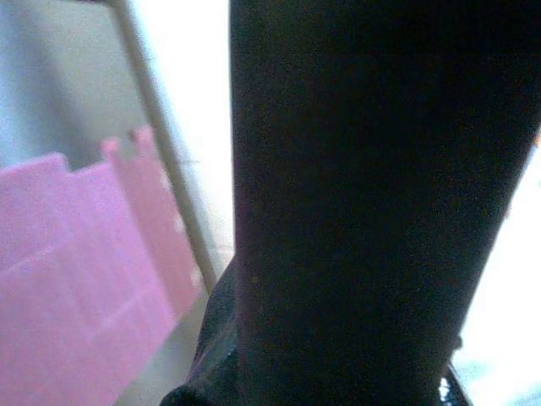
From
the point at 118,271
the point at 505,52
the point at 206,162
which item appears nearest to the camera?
the point at 505,52

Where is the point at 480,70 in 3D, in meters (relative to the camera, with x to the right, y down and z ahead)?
(0.034, -0.021, 0.057)

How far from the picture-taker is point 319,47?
0.058 meters

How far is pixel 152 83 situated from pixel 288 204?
696 millimetres

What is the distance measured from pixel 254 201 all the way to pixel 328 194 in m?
0.014

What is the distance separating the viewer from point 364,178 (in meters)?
0.061

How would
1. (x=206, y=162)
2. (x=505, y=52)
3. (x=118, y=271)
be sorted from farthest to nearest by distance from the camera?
(x=206, y=162) > (x=118, y=271) > (x=505, y=52)

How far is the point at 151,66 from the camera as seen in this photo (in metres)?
0.701

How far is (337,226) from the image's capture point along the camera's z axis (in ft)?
0.211

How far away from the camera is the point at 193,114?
0.735 meters

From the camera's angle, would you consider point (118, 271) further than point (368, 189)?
Yes

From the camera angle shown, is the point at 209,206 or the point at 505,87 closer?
the point at 505,87

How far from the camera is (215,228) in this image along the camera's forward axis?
85.5cm

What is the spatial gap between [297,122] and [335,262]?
0.028 m

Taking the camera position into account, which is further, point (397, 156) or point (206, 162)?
point (206, 162)

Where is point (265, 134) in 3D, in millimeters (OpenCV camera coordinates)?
(-1, -12, 63)

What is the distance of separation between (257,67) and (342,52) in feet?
0.049

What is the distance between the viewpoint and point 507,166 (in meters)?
0.061

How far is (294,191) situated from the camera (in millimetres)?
64

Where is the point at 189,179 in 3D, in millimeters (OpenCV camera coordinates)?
(-193, -45, 820)

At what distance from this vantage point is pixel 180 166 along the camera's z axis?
2.648ft

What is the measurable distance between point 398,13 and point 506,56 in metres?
0.019
